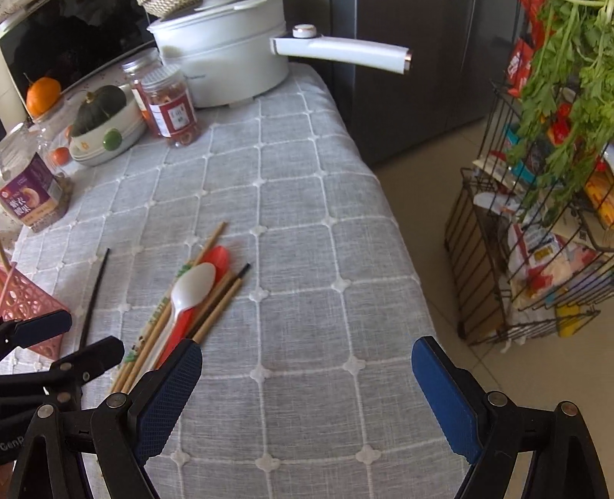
What is the distance between the camera and the spot at pixel [289, 221]?
(A) 63 cm
(B) 29 cm
B
What is the distance between the camera and the spot at pixel [182, 415]?
(A) 10 cm
(B) 19 cm
B
What is the distance between the camera and the spot at pixel [339, 285]?
(A) 11 cm
(B) 53 cm
(C) 25 cm
(D) 5 cm
C
What is the distance between the camera and the spot at pixel [390, 141]?
(A) 69 cm
(B) 32 cm
(C) 15 cm
A
What is the distance between the camera and the spot at pixel [266, 149]?
(A) 19 cm
(B) 35 cm
(C) 128 cm
(D) 67 cm
B
What is the distance between the camera and the spot at pixel [411, 247]?
(A) 281 cm
(B) 62 cm
(C) 132 cm
B
What's the camera depth reading for the spot at pixel [398, 463]?
(A) 23 cm
(B) 16 cm
B
